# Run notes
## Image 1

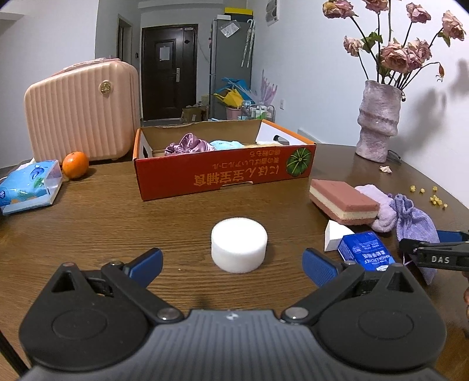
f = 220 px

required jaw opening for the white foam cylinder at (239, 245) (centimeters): 5.6
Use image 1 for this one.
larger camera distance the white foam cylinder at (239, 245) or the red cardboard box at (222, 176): red cardboard box
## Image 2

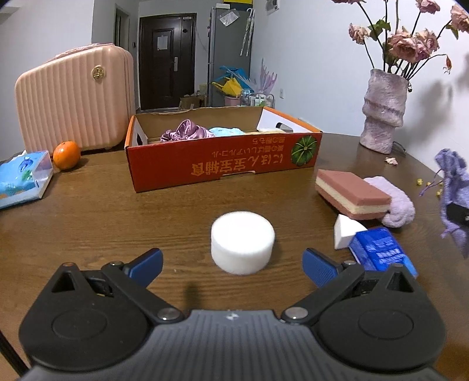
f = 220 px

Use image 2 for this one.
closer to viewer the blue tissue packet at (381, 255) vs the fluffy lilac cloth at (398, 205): blue tissue packet
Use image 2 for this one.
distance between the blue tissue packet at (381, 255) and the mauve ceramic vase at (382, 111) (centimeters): 48.2
